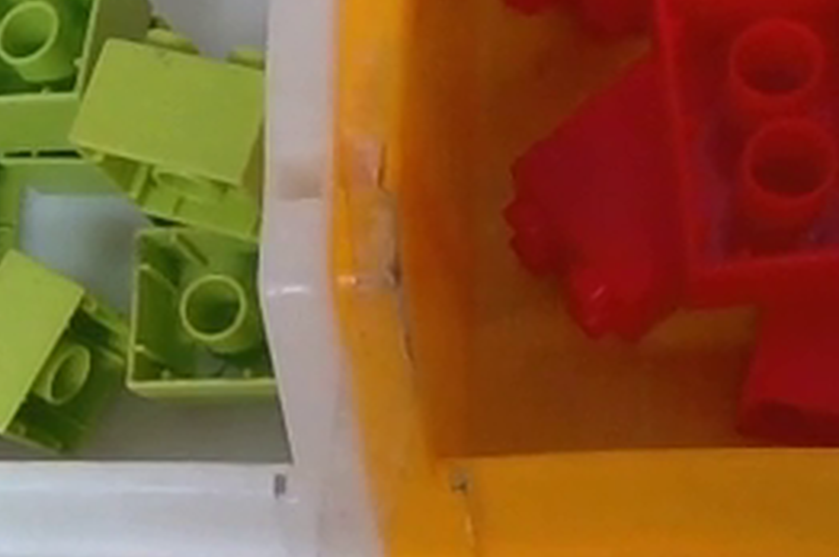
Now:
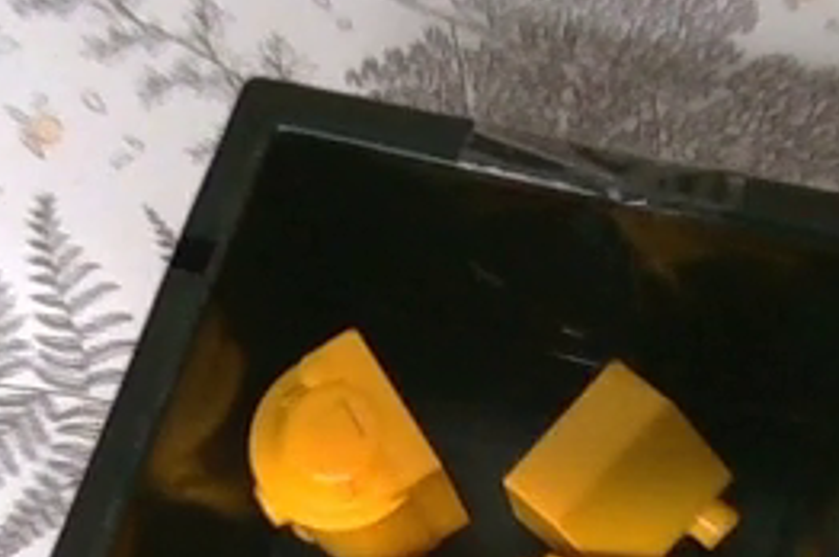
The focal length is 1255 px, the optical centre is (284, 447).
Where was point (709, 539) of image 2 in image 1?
out of view
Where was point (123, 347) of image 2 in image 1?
out of view
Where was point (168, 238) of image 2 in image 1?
out of view
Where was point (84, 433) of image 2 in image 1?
out of view
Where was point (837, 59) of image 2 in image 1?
out of view
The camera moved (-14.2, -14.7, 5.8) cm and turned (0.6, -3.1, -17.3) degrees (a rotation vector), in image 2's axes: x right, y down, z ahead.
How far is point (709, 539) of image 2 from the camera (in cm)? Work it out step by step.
In image 1: out of view, so can't triangulate
Estimated depth ≈ 23.9 cm
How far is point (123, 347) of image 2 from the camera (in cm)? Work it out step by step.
In image 1: out of view, so can't triangulate
Estimated depth ≈ 29.9 cm
